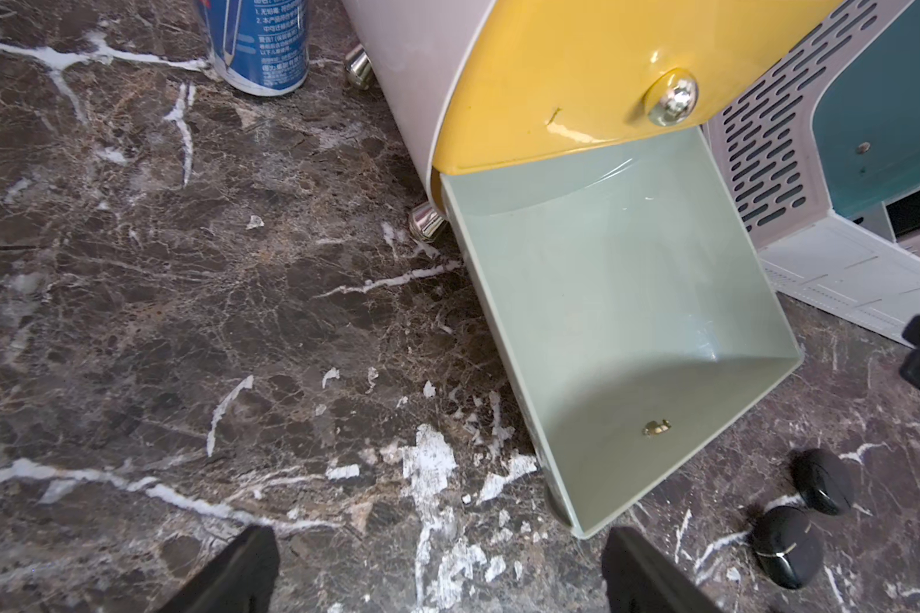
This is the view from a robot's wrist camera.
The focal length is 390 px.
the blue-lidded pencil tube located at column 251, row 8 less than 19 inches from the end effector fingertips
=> yes
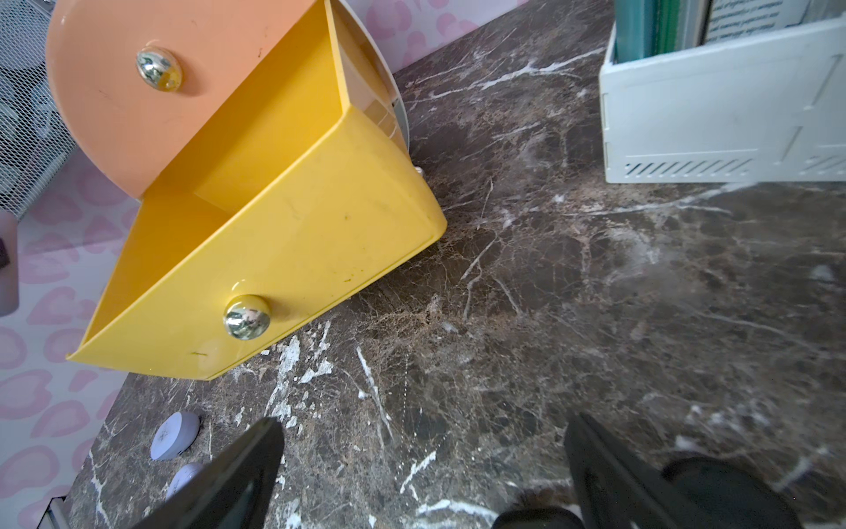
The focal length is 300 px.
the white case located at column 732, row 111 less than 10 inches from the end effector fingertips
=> yes
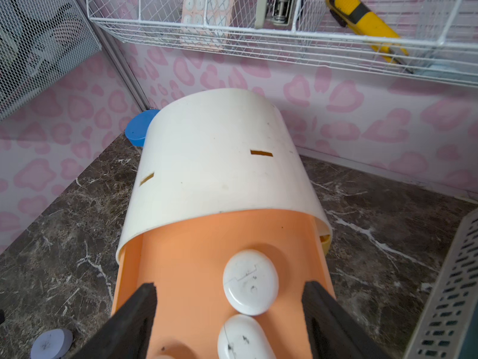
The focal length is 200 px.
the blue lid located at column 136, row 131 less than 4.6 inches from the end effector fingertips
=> no
